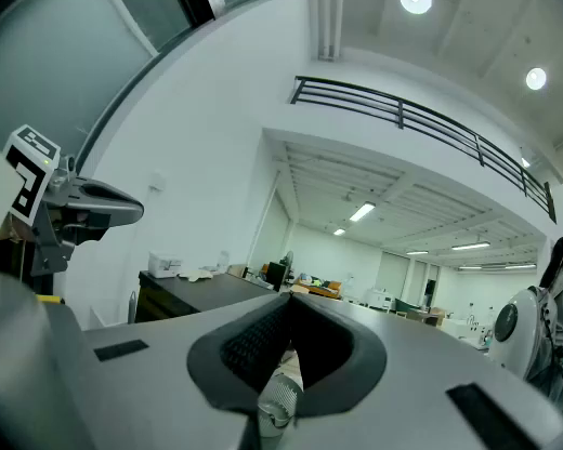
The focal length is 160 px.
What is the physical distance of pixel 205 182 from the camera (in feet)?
4.003

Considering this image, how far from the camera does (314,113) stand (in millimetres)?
1656

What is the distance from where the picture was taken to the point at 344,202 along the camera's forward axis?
359.0 cm

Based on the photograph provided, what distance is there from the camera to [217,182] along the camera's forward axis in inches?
53.78

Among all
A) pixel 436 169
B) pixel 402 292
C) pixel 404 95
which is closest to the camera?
pixel 436 169

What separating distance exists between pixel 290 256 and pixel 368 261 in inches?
129.89

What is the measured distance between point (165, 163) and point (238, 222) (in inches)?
48.17

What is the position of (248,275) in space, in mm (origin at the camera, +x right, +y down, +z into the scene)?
(-523, 795, 2521)

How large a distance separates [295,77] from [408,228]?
4.294 metres

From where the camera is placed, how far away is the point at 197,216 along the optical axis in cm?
126.1

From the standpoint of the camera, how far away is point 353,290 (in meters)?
5.582

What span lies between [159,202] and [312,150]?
208.0 cm

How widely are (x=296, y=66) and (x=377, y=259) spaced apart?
630.9 cm

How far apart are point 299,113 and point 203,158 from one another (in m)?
1.294

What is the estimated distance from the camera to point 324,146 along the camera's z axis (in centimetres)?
171.9

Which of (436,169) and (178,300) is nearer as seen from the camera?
(178,300)

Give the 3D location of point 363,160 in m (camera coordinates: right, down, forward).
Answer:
(1.145, -0.903, 2.033)

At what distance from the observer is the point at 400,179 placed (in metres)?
1.979

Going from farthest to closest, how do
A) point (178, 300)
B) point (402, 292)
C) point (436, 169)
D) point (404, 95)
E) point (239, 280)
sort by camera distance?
point (402, 292) > point (404, 95) > point (436, 169) > point (239, 280) > point (178, 300)

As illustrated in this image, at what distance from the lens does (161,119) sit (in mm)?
683

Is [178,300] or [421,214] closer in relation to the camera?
[178,300]

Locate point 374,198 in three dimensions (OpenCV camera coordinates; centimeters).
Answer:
(183.0, -51.5, 291.9)

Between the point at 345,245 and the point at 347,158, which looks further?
the point at 345,245
